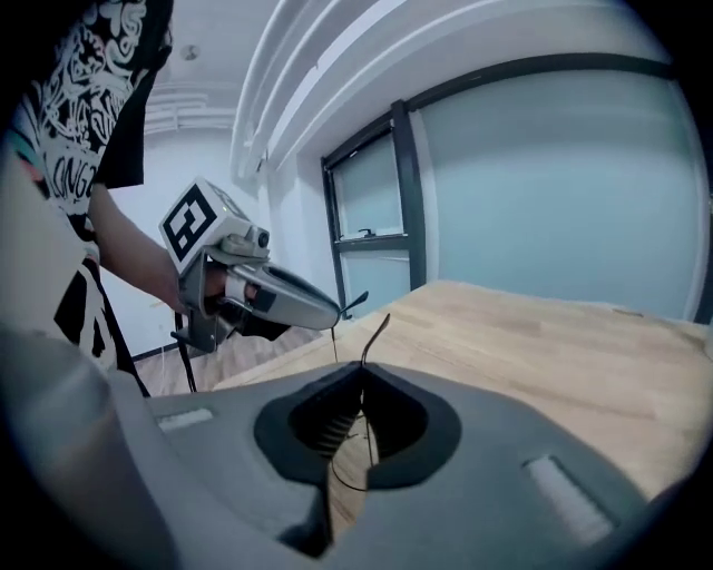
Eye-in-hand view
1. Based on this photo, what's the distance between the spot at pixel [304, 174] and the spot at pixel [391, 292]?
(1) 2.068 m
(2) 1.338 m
(2)
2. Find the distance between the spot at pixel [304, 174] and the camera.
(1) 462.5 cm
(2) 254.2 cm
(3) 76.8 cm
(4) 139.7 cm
(4)
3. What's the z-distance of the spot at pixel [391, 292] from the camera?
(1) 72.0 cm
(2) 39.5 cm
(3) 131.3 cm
(3)
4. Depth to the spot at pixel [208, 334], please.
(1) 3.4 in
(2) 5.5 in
(2)
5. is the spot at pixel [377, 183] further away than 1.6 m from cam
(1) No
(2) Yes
(1)
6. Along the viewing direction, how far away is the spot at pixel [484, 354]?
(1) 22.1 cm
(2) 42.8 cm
(1)
